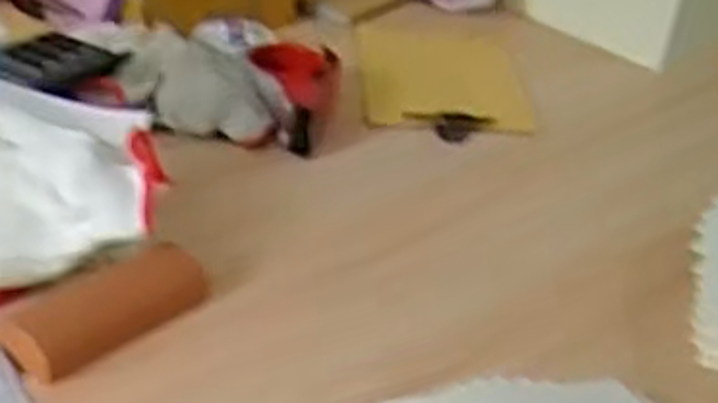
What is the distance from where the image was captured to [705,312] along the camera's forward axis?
1143 millimetres

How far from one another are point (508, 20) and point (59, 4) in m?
0.671

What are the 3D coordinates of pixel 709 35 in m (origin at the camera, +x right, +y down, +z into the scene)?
(0.496, -0.234, 1.654)

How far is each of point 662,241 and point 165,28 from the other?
2.164 feet

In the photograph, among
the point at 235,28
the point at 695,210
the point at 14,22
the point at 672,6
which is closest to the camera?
the point at 695,210

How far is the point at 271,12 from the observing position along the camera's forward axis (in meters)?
1.620

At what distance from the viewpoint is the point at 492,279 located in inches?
43.91

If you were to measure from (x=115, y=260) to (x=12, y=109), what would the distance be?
0.162 metres

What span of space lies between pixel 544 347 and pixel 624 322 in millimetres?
81

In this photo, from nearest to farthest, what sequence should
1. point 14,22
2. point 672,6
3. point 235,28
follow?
point 14,22
point 235,28
point 672,6

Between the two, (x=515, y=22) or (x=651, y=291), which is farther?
(x=515, y=22)

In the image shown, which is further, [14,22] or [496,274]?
[14,22]

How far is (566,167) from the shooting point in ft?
4.340

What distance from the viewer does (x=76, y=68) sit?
124.1cm

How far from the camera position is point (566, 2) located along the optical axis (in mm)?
1811

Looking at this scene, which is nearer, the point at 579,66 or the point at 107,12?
the point at 107,12

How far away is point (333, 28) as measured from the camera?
163.4cm

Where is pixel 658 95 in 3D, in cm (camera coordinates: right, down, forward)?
(39.1, -13.7, 152.1)

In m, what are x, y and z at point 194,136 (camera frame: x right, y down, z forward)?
(-0.172, -0.068, 1.220)

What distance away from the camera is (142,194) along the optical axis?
0.944 m

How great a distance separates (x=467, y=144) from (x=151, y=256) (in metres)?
0.521

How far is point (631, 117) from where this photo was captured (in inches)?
56.84

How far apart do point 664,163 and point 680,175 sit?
0.050 metres
